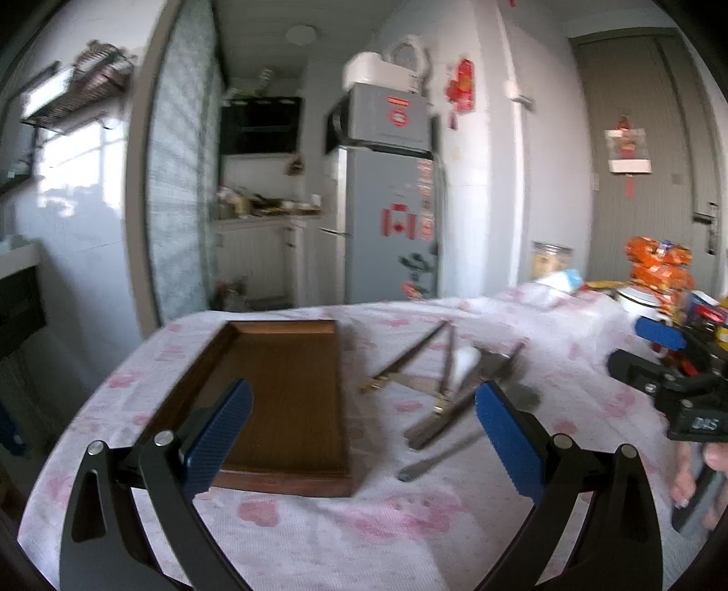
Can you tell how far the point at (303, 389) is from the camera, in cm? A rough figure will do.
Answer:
28cm, roughly.
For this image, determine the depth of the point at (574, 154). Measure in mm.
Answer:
I'd say 940mm.
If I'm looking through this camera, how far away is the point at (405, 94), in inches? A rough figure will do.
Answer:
Approximately 34in.
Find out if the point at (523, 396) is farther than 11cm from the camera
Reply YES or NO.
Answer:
YES
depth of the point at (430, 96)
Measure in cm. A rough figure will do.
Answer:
That's 101cm.
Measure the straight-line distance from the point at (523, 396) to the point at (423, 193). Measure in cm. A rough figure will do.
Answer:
It's about 91cm.
